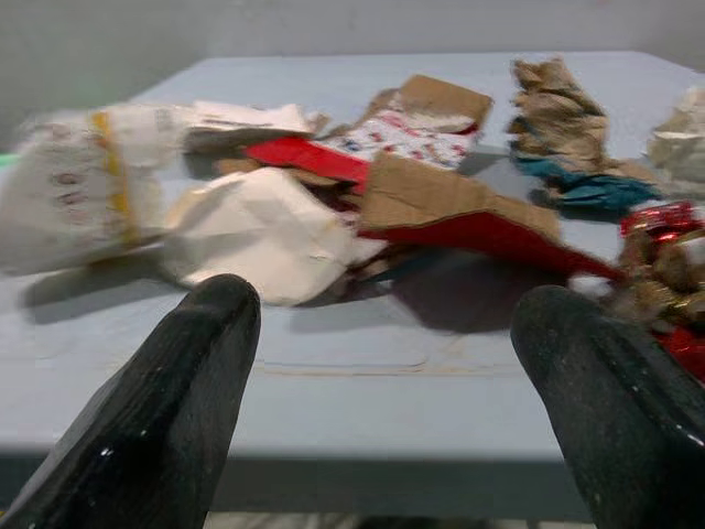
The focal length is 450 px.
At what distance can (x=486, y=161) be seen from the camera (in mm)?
340

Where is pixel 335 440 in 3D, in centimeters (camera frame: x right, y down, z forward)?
(-0.7, 5.6, 14.3)

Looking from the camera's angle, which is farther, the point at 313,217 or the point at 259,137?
the point at 259,137

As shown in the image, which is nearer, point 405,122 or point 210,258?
point 210,258

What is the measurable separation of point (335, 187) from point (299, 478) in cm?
15.8

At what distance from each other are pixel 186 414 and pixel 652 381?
6.5 cm

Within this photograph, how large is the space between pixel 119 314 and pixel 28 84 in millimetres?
947

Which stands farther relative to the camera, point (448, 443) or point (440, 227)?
point (440, 227)

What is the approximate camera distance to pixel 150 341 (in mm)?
69

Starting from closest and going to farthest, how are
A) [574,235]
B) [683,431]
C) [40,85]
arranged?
[683,431] < [574,235] < [40,85]

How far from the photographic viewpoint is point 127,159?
0.192 metres

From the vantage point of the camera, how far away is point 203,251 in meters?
0.206

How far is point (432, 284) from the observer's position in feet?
0.683

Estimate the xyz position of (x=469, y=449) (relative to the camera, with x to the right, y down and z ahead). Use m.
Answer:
(0.036, 0.058, 0.140)

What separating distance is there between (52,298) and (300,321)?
116 mm

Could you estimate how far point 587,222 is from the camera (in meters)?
0.260

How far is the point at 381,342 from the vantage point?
0.179 meters

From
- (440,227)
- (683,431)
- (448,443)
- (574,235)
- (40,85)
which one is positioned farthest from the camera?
(40,85)

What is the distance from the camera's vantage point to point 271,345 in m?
0.177

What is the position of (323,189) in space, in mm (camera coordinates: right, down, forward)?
(-19, -44, 258)

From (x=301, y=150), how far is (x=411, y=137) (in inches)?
3.18

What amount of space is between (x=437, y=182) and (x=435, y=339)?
0.288ft

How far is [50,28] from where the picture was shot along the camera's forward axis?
0.841 meters
